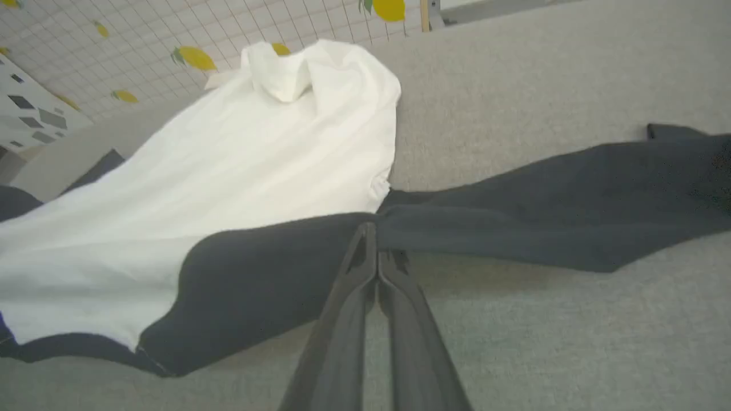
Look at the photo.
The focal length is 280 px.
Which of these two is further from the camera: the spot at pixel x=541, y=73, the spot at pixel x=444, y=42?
The spot at pixel x=444, y=42.
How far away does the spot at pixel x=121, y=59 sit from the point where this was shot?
It's roughly 84.6 cm from the lens.
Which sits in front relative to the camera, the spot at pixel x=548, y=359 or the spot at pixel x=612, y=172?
That's the spot at pixel x=548, y=359.
